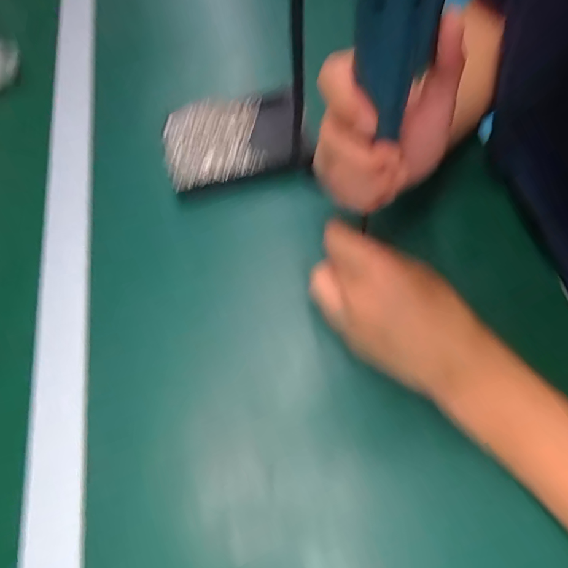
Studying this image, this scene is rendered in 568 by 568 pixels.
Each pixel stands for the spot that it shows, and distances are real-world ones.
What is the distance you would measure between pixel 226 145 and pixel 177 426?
1.157 ft

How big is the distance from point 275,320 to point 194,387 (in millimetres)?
138

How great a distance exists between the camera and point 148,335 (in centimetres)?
48.1

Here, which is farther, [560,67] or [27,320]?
[27,320]

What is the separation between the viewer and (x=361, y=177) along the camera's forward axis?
0.824 ft

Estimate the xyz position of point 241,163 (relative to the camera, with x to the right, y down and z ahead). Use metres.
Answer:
(-0.040, -0.114, 0.377)

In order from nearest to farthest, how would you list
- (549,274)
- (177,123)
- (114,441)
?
(549,274), (177,123), (114,441)

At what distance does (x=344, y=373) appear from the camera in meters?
0.54

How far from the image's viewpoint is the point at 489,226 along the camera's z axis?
0.34 meters

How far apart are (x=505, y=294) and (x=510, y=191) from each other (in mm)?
88

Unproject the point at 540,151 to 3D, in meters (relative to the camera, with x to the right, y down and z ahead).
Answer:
(0.208, -0.108, 0.323)

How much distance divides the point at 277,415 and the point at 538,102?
0.44 m

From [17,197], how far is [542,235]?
673mm

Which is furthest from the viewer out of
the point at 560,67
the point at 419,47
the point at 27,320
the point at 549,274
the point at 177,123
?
the point at 27,320

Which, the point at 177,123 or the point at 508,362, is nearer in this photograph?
the point at 508,362

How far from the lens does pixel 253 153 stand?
382mm

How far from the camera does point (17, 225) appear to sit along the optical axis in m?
0.64

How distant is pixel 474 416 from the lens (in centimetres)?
25.6

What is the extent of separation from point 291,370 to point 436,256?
0.27 metres

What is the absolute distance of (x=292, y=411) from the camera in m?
0.53

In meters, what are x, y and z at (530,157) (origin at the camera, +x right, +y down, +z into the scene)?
(0.203, -0.104, 0.326)

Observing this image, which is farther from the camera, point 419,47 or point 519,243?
point 519,243

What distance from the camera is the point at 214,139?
38.1 centimetres
